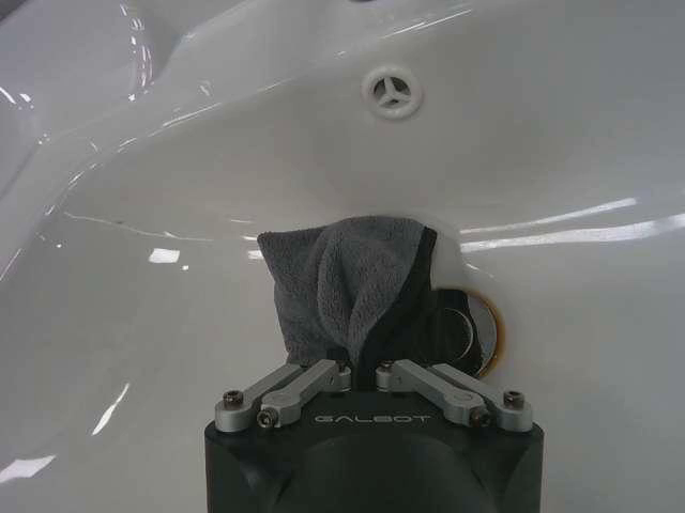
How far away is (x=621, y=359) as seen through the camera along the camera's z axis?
0.192 meters

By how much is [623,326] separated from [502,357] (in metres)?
0.058

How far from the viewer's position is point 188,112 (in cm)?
25.2

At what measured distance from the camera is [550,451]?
0.192m

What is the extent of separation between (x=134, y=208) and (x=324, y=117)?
15.5cm

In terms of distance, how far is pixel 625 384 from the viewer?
0.615ft

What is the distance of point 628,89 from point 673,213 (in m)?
0.061

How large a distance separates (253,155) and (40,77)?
24.0 centimetres

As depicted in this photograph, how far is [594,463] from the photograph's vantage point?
0.595ft

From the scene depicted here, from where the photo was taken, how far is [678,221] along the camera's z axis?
18.4cm

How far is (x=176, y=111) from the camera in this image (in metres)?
0.261

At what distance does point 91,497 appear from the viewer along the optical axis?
0.282 m

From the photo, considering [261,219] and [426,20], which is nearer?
[426,20]

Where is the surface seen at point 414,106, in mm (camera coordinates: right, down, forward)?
(37, -73, 197)

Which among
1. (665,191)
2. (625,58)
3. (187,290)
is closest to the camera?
(625,58)

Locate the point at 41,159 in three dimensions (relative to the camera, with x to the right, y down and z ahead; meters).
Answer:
(-0.239, -0.081, 0.333)

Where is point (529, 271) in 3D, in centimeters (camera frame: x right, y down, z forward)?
(10.5, 0.7, 22.5)

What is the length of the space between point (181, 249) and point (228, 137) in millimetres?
96

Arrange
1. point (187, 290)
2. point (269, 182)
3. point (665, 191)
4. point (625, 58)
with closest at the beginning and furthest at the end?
1. point (625, 58)
2. point (665, 191)
3. point (269, 182)
4. point (187, 290)

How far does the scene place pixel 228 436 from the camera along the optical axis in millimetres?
112

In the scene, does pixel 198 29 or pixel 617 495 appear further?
pixel 198 29

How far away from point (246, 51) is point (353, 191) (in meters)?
0.104
